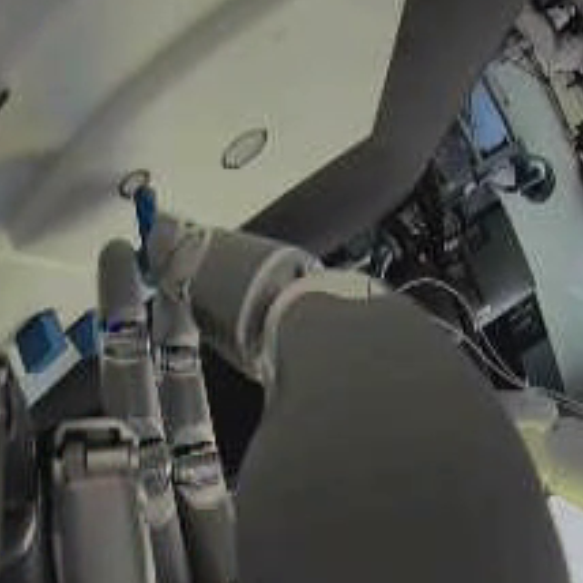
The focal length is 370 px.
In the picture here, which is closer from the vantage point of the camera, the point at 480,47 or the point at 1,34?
the point at 1,34

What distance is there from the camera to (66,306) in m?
0.16

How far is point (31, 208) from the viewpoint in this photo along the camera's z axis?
102 mm

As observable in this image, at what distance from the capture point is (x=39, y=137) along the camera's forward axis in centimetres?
8.5

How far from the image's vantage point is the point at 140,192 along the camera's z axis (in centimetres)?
12.2

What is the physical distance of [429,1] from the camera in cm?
14.7

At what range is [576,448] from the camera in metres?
0.38

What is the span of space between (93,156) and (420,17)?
0.15m

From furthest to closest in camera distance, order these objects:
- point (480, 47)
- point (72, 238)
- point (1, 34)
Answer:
1. point (480, 47)
2. point (72, 238)
3. point (1, 34)

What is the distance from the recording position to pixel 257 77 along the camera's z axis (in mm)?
125

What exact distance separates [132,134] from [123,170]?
0.049ft

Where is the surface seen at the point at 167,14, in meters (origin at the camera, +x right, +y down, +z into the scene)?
(-0.029, -0.057, 0.083)

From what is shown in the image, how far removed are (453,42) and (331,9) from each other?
0.12m

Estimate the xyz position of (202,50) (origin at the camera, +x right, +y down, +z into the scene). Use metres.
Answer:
(-0.024, -0.056, 0.098)

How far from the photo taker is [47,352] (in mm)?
144

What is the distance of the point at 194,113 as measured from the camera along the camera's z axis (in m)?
0.12

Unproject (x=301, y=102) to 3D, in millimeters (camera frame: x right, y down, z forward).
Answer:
(5, -69, 162)

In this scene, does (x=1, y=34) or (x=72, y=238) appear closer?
(x=1, y=34)

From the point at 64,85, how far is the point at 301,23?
0.250 feet

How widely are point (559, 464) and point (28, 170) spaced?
1.825ft

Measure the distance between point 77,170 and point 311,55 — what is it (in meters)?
0.09

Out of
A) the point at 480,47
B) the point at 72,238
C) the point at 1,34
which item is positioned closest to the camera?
the point at 1,34
